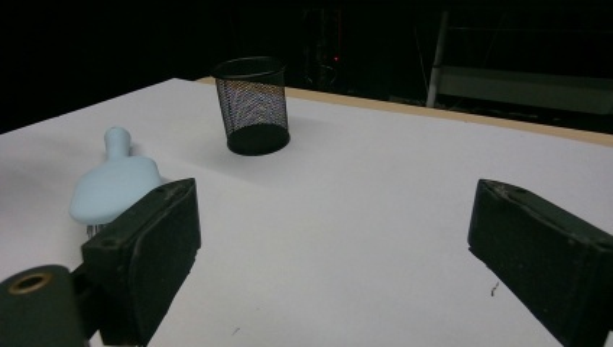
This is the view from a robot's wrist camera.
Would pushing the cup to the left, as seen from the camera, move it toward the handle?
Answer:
yes
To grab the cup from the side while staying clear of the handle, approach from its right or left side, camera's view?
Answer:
right
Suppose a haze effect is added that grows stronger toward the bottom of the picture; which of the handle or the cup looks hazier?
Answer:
the handle
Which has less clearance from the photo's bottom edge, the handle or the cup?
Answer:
the handle
